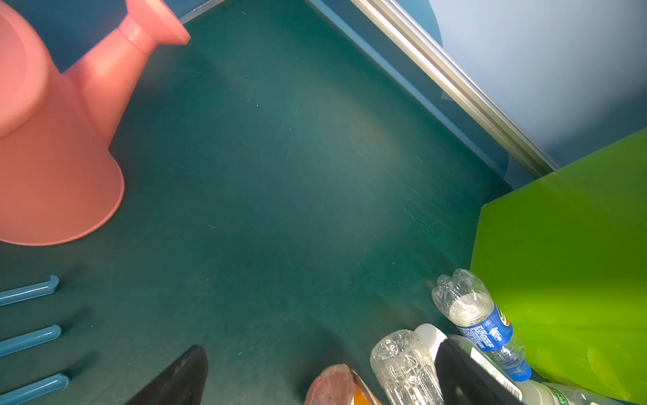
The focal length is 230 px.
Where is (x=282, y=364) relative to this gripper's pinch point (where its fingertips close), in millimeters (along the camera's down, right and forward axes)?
(80, -35, 126)

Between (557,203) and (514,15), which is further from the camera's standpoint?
(514,15)

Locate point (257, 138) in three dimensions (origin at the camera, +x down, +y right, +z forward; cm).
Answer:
(-9.4, -7.8, 28.2)

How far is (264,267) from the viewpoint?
239 mm

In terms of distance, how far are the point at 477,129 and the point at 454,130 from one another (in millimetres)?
42

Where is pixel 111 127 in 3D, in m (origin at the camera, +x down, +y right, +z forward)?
(-0.065, -0.158, 0.171)

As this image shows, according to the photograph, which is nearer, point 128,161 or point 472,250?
point 128,161

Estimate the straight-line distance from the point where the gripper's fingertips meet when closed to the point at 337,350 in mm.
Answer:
172

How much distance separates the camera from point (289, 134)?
11.93 inches

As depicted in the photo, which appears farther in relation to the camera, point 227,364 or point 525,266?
point 525,266

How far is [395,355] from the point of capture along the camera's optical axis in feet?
0.72

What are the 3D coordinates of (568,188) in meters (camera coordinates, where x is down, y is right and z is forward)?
(-0.040, 0.337, 0.305)

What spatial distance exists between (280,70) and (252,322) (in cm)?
31.7

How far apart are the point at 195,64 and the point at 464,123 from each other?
483 mm

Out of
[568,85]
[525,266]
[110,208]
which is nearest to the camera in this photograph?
[110,208]

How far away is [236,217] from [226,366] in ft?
0.43

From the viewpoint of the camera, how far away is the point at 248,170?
265 millimetres

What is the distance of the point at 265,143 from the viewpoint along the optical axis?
285 millimetres

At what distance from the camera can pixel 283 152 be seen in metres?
0.29

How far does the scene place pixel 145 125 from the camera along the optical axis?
23.4 centimetres

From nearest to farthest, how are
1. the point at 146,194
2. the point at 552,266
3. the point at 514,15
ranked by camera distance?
the point at 146,194 < the point at 552,266 < the point at 514,15

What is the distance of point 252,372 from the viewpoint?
0.681 ft

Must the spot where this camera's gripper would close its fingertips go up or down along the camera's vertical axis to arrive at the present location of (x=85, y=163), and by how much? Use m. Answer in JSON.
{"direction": "up", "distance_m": 0.087}

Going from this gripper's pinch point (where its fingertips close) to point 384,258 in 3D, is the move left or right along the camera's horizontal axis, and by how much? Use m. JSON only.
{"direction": "right", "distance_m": 0.089}

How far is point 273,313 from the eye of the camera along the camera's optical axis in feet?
0.75

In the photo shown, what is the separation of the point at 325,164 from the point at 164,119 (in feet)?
0.62

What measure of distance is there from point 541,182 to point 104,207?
1.788 feet
